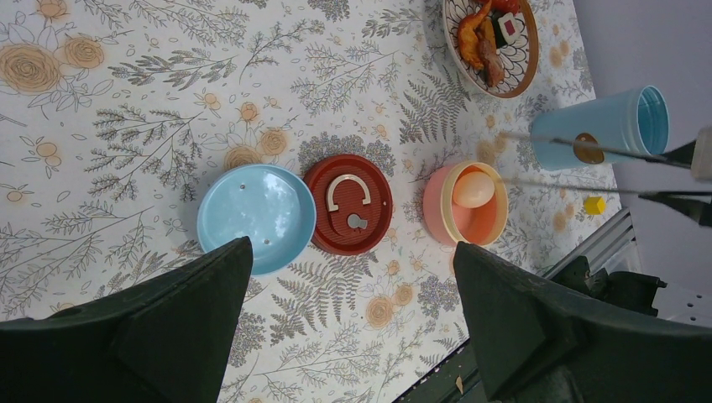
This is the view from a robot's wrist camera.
Prompt: Camera-to-food seen at column 488, row 33 range? I need it in cm.
Response: 52.8

Prompt: Tell me whether the patterned dish seen at column 525, row 63 is closer to the camera than the spot at column 333, row 86. Return a boolean.
Response: false

Prompt: Give me the range from the camera to the spot at column 540, row 202. I need it in cm.
Response: 62.2

Prompt: How far away from the viewer does the spot at column 43, row 150 sit? I need it in cm.
Response: 28.8

Prompt: The food seen at column 488, row 33 and the spot at column 333, row 86: distance? I need it in cm.
Response: 26.8

Prompt: Depth check: is the spot at column 374, row 18 in front of the spot at column 678, row 162 from the camera's point of view? Return a boolean.
Response: false

Prompt: Say whether the spot at column 38, row 112 is located less than 15 cm from the camera that shot this. Return a boolean.
Response: false

